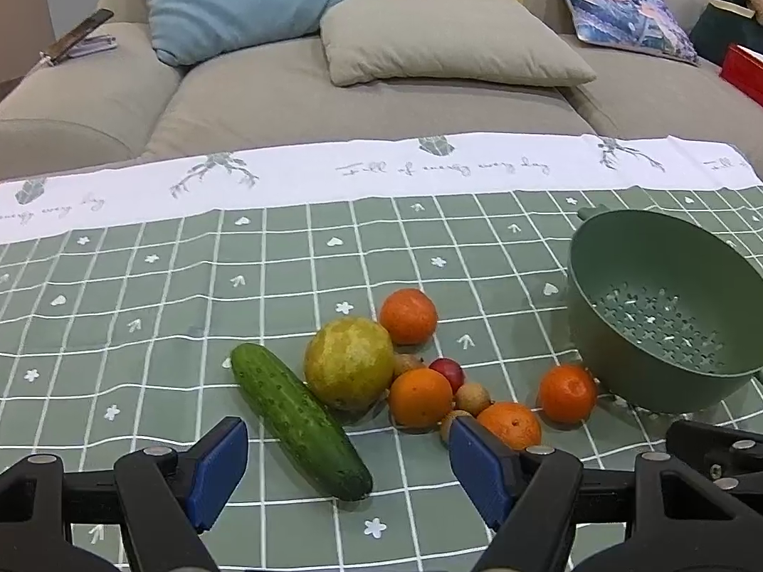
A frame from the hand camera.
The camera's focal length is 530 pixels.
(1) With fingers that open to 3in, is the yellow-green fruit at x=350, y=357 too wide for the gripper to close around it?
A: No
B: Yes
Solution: A
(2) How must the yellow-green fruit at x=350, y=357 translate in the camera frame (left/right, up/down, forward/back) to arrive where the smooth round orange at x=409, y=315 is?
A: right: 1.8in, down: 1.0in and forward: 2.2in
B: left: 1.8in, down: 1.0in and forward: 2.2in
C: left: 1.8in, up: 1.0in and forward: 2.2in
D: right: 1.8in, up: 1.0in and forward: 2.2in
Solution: D
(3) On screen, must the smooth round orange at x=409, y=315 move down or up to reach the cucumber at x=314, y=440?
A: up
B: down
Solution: B
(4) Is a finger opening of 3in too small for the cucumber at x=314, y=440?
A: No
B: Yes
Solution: A
